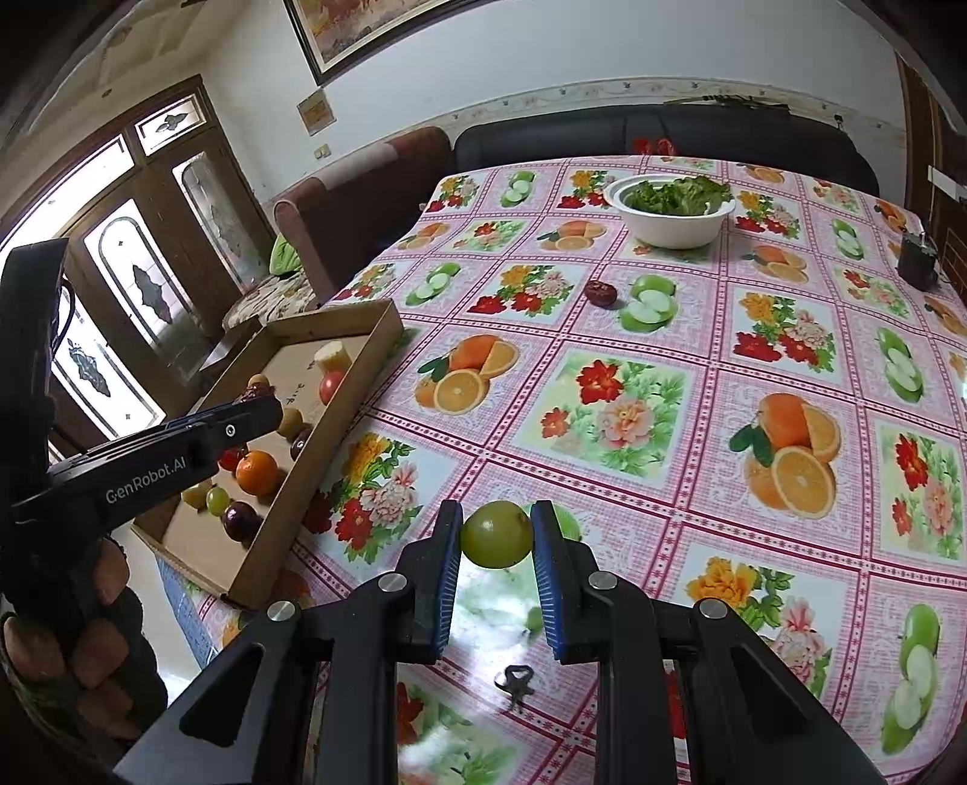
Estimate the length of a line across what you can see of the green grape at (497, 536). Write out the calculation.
Real span ≈ 2.1 cm
Endpoints: (497, 500), (497, 569)
Span in pixels = 569 - 500 = 69 px
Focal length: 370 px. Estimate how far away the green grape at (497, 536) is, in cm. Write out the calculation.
Depth = focal length · real span / span in pixels = 370 · 2.1 / 69 = 11.3 cm
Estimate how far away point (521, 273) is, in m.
0.377
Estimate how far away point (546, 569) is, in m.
0.085
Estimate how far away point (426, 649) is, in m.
0.063
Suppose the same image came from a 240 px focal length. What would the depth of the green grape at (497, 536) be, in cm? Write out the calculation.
Depth = focal length · real span / span in pixels = 240 · 2.1 / 69 = 7.3 cm
